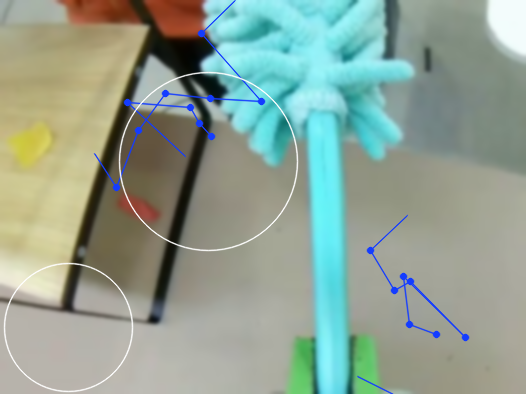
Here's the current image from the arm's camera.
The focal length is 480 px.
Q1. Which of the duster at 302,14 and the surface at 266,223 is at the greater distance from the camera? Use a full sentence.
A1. Measured from the camera, the farther of the duster at 302,14 and the surface at 266,223 is the surface at 266,223.

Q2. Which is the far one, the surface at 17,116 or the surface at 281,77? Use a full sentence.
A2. Depth comparison of the surface at 17,116 and the surface at 281,77: the farther is the surface at 17,116.

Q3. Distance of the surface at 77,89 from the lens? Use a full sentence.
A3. Seen from the camera, the surface at 77,89 lies at a depth of 0.318 m.

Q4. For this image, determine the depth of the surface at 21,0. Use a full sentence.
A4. The range from the camera to the surface at 21,0 is 1.810 m.

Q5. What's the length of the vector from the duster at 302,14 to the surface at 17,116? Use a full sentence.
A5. The distance separating the duster at 302,14 and the surface at 17,116 is roughly 0.268 m.

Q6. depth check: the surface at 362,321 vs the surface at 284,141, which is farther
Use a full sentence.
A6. In this photo, of the surface at 362,321 and the surface at 284,141, the more distant one is the surface at 362,321.

